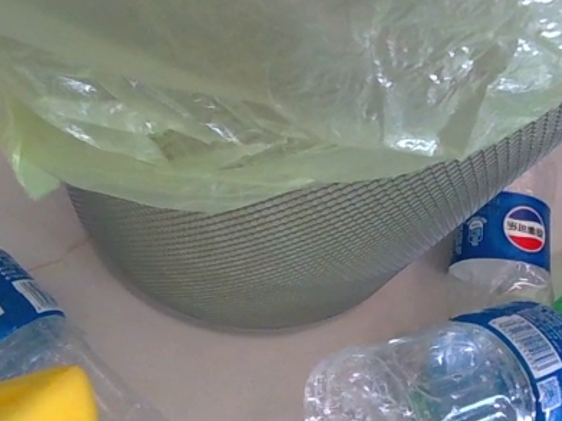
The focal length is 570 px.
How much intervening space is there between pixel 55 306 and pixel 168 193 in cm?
15.3

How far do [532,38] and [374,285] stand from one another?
0.680 ft

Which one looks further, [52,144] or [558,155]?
[558,155]

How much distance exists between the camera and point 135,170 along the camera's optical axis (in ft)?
0.435

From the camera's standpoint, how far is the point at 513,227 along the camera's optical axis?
0.306 m

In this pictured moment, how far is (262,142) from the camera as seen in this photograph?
0.350 feet

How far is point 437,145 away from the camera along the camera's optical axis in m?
0.087

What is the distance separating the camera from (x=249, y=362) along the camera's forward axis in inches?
12.02

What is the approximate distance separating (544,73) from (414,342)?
0.157 m

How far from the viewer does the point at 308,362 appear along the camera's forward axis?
0.310m

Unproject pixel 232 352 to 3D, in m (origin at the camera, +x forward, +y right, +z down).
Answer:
(0.306, -0.025, 0.075)

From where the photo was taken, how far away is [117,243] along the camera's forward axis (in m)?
0.254

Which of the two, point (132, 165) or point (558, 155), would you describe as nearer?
point (132, 165)

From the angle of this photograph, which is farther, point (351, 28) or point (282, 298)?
point (282, 298)

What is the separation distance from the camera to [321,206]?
156 mm

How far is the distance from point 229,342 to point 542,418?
0.523 ft

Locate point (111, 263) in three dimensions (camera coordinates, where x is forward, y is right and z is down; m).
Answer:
(0.314, -0.091, 0.028)

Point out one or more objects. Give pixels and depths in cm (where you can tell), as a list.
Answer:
- clear blue-label bottle (444, 408)
- bin (302, 230): 17.2 cm
